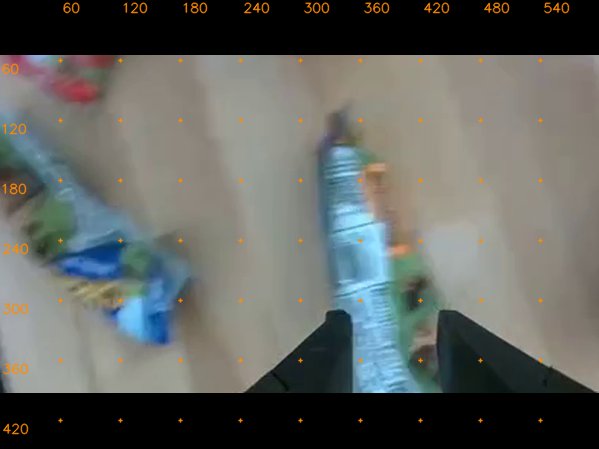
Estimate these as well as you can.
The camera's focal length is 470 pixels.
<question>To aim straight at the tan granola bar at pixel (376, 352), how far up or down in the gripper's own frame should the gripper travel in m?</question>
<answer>0.024 m down</answer>
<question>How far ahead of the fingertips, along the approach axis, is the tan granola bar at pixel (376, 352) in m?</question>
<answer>0.030 m</answer>
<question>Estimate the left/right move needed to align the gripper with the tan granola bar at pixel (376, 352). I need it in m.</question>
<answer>0.005 m to the left</answer>
